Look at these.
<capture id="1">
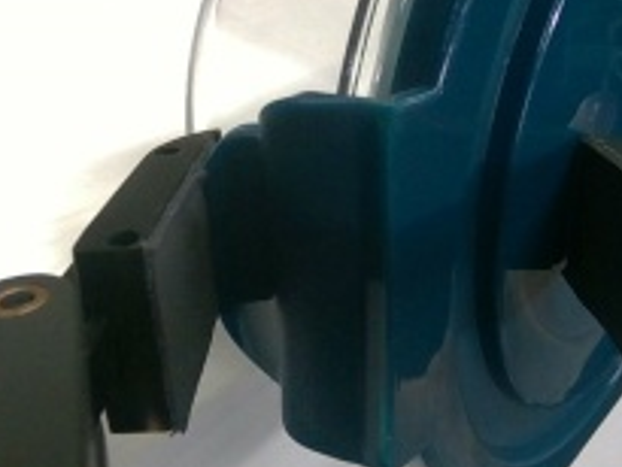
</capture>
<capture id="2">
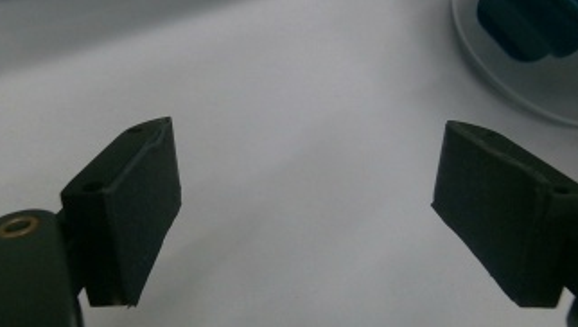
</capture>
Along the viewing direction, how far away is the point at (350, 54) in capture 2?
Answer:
20.2 centimeters
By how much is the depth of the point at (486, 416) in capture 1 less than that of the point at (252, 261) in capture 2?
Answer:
2.7 centimeters
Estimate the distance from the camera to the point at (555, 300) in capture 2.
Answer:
8.1 centimeters
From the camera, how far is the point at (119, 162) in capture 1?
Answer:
39.1 centimeters
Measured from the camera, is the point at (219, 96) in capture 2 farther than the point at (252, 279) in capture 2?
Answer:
yep
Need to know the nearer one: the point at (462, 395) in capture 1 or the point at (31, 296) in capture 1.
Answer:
the point at (31, 296) in capture 1
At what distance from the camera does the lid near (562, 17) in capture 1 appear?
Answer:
9.4 centimeters
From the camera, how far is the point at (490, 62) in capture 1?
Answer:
8.8 centimeters
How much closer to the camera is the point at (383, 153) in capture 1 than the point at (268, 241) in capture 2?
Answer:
7.0 centimeters
